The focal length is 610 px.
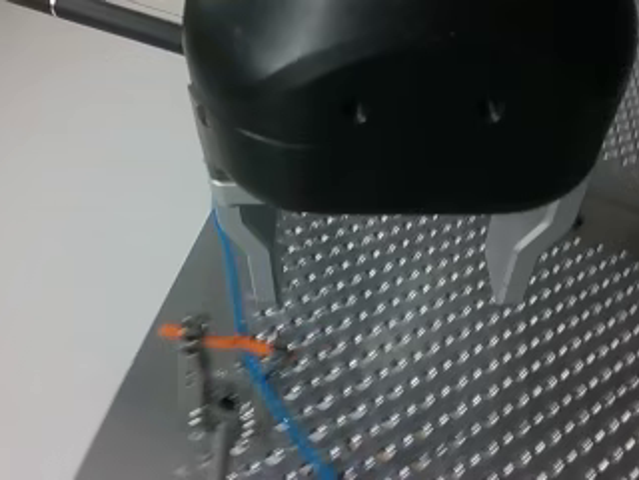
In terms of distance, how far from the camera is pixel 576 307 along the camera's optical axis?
0.44 m

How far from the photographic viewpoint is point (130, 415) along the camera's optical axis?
33.0cm

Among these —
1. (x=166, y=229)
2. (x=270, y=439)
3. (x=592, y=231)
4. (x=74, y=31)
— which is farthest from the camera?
(x=74, y=31)

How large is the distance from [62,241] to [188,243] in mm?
82

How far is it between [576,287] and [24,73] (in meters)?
0.50

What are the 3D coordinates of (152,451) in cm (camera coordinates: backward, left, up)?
(-31.9, 8.7, -11.0)

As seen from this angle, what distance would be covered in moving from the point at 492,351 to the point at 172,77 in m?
0.40

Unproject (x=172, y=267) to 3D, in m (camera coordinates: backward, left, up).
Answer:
(-0.418, 0.100, -0.019)

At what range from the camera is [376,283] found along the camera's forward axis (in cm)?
42.5

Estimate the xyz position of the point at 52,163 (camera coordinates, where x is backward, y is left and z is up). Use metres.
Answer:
(-0.478, 0.204, 0.059)

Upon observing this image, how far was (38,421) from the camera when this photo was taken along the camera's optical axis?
1.074 feet

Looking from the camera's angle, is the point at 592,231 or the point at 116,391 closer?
the point at 116,391

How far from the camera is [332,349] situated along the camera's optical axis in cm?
38.1

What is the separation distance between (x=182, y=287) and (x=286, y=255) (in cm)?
7.5

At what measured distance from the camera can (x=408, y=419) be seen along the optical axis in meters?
0.36

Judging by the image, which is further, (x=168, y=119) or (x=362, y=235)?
(x=168, y=119)

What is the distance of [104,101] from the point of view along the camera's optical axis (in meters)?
0.55

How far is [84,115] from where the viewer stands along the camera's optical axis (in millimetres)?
530

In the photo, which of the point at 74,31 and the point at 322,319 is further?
the point at 74,31

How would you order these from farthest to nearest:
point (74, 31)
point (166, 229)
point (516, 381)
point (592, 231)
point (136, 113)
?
point (74, 31)
point (136, 113)
point (592, 231)
point (166, 229)
point (516, 381)

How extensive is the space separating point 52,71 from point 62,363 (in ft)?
1.06

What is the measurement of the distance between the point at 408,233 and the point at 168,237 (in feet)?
0.58

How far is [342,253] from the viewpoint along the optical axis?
438 mm
